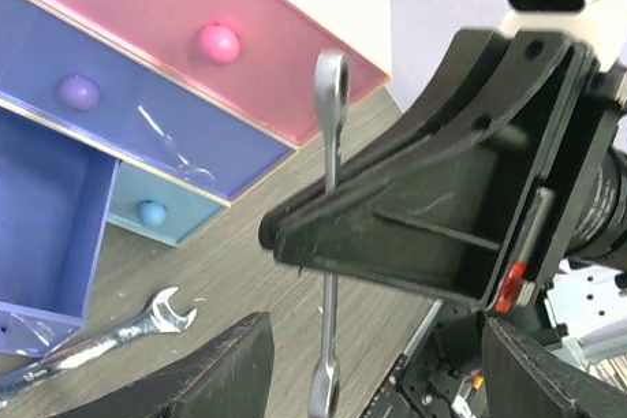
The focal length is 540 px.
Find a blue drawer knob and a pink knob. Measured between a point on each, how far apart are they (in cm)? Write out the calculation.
Blue drawer knob: at (78, 93), depth: about 27.7 cm
Pink knob: at (217, 41), depth: about 25.5 cm
Offset across the image: about 8.2 cm
Depth offset = 27.7 - 25.5 = 2.2 cm
Distance = sqrt(offset across the image^2 + depth offset^2) = sqrt(8.2^2 + 2.2^2) = 8.5 cm
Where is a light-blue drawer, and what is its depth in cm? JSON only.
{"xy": [152, 206], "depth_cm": 37.2}
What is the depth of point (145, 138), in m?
0.318
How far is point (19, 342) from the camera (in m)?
0.305
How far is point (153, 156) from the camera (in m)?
0.334
